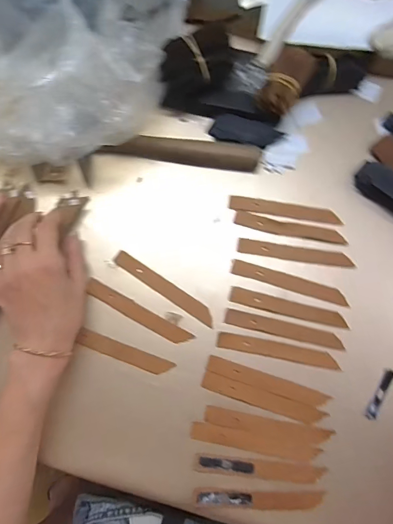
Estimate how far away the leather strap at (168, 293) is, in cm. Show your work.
Edge pixels: (115, 255), (212, 320)
Actual span ≈ 12.4 cm
Apparent span = √((212 - 115)² + (320 - 255)²) = 117 px
Focal length ≈ 390 px
Depth = focal length · actual span / apparent span = 390 · 12.4 / 117 = 41.3 cm
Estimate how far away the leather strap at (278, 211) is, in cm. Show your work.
Edge pixels: (228, 201), (339, 218)
Actual span ≈ 12.6 cm
Apparent span = √((339 - 228)² + (218 - 201)²) = 112 px
Depth = focal length · actual span / apparent span = 390 · 12.6 / 112 = 43.9 cm
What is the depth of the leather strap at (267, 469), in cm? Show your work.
Edge pixels: (194, 463), (322, 476)
Actual span ≈ 12.4 cm
Apparent span = √((322 - 194)² + (476 - 463)²) = 129 px
Depth = focal length · actual span / apparent span = 390 · 12.4 / 129 = 37.5 cm
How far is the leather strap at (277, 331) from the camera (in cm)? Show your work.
Edge pixels: (225, 315), (342, 343)
Actual span ≈ 12.6 cm
Apparent span = √((342 - 225)² + (343 - 315)²) = 120 px
Depth = focal length · actual span / apparent span = 390 · 12.6 / 120 = 41.0 cm
